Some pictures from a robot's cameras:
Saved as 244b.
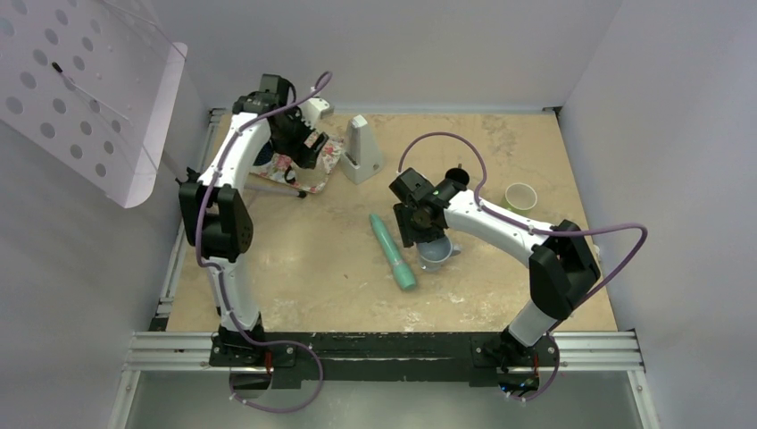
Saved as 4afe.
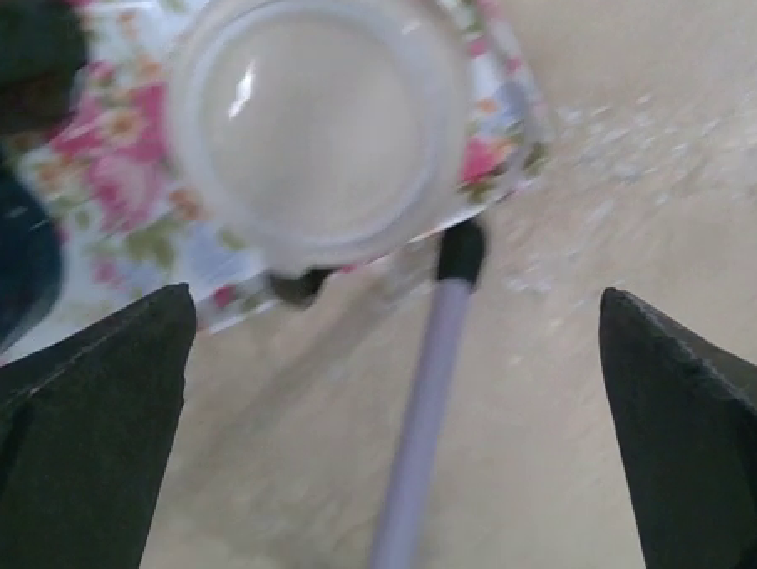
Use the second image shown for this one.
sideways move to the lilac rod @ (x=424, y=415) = Right 0.4cm
